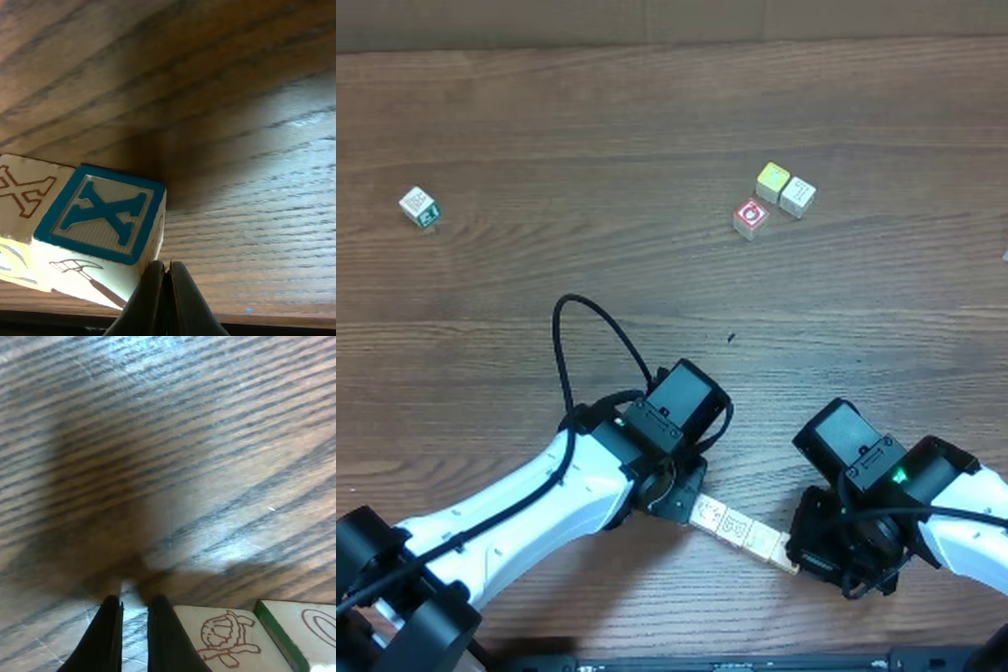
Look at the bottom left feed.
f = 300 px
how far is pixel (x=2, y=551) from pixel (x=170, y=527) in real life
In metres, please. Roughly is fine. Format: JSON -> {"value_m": 0.05}
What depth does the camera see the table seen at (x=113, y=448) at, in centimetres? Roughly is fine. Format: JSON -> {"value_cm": 9}
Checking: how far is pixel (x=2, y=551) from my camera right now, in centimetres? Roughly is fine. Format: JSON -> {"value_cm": 9}
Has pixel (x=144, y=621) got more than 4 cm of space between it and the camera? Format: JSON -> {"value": true}
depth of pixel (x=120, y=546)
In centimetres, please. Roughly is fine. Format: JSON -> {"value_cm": 9}
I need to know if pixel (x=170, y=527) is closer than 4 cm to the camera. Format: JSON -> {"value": false}
